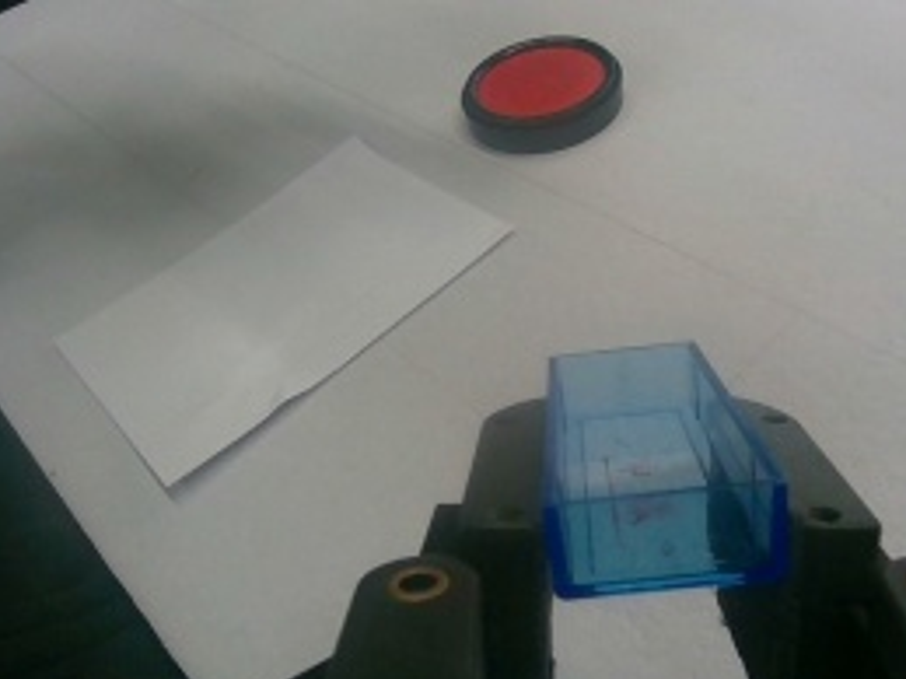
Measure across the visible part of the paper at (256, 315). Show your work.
Real size ≈ 14.6 cm
Opposite edges: (113, 414), (439, 189)
Apparent size = √((439 − 113)² + (414 − 189)²) = 396 px
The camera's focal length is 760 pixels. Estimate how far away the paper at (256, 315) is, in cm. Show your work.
Depth = focal length × real size ÷ apparent size = 760 × 14.6 ÷ 396 = 28.0 cm
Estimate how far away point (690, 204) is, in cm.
27.9
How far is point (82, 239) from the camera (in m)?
0.325
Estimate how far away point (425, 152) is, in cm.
32.5
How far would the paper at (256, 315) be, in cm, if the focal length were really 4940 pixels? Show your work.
Depth = focal length × real size ÷ apparent size = 4940 × 14.6 ÷ 396 = 182.1 cm
